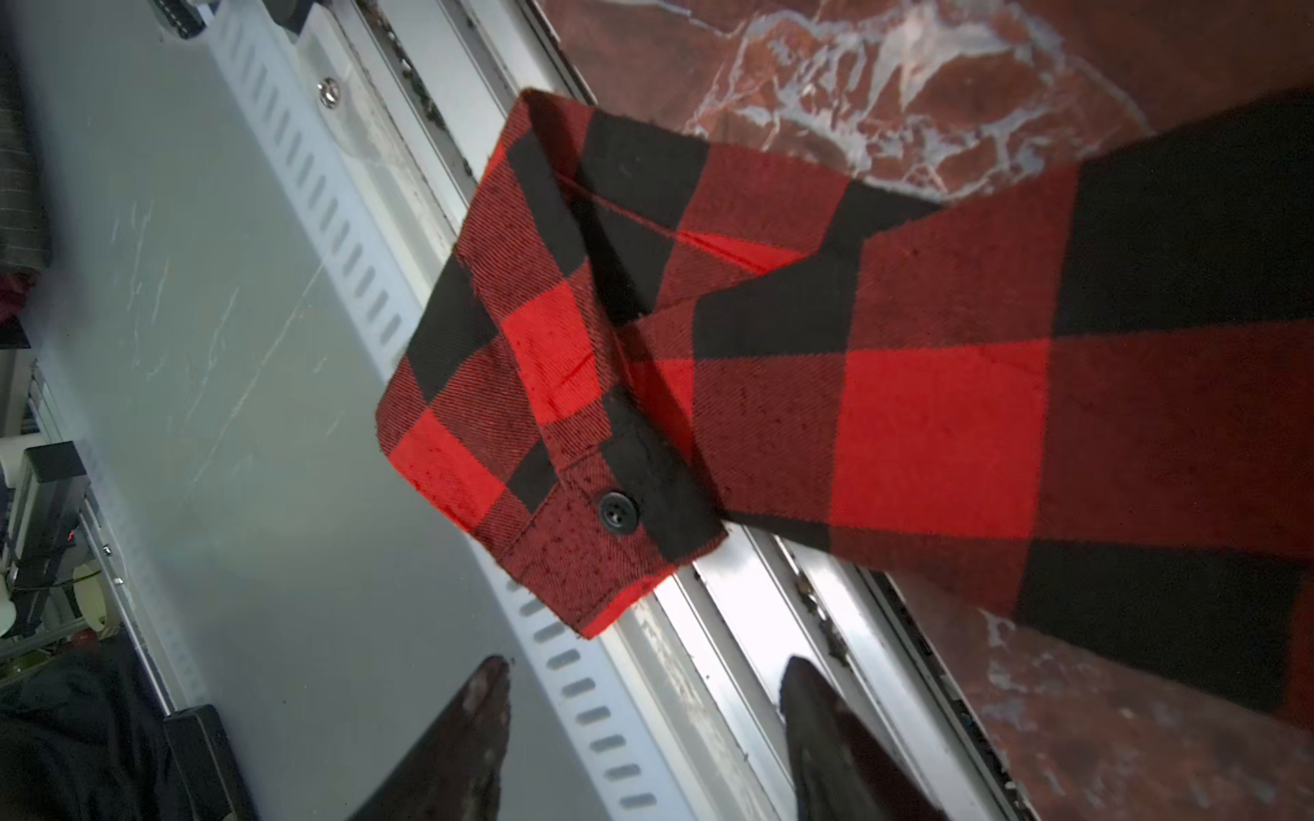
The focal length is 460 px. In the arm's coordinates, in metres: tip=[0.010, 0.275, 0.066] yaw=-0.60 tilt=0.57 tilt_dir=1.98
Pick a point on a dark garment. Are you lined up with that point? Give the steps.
Dark garment: pixel (996, 395)
Where the gripper would land: (719, 559)
Error right in the picture ≈ 0.062 m
Error up in the picture ≈ 0.052 m
Picture right, in the arm's axes = (cos(yaw), sin(yaw)) = (cos(-0.60), sin(-0.60)) = (0.825, -0.565)
Picture up, in the arm's axes = (-sin(yaw), cos(yaw)) = (0.565, 0.825)
Move = error right · picture right + error up · picture up = 0.062 · (0.825, -0.565) + 0.052 · (0.565, 0.825) = (0.081, 0.008) m
Target = tip + move = (0.010, 0.275) + (0.081, 0.008) = (0.091, 0.283) m
Distance to move = √(0.081² + 0.008²) = 0.081 m
Lined up (within 0.02 m)? 0.081 ≥ 0.02, so no
